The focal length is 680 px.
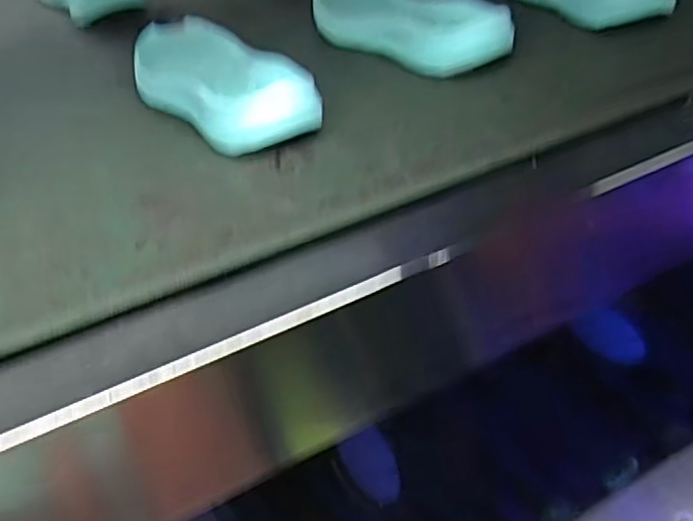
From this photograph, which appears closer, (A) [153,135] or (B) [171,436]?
(A) [153,135]

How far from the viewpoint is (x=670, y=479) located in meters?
0.772

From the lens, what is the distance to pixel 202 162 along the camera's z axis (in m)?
0.428

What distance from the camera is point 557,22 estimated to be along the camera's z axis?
62.9 centimetres

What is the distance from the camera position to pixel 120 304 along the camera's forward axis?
1.044 feet

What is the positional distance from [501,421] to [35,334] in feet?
1.944

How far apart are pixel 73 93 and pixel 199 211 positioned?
222 millimetres

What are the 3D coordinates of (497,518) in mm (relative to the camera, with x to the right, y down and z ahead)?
(160, 277, 753)

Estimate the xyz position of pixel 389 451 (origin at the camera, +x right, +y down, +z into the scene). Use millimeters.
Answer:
(47, 215, 781)

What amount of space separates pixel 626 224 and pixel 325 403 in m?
0.465

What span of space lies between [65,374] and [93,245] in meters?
0.095

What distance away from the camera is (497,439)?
778 mm

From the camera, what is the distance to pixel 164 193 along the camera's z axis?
39.6 cm

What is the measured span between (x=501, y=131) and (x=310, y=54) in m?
0.205

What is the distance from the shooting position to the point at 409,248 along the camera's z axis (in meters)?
0.333

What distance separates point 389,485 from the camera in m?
0.767

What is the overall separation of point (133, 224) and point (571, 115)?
11.63 inches

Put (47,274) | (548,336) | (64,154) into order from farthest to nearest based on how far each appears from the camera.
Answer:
1. (548,336)
2. (64,154)
3. (47,274)

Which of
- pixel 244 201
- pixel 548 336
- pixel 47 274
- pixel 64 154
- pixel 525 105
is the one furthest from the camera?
pixel 548 336

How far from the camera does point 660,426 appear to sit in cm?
85.3

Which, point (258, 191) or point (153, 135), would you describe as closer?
point (258, 191)

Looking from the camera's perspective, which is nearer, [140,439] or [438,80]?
[438,80]

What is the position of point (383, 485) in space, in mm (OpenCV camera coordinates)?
(39, 249, 764)
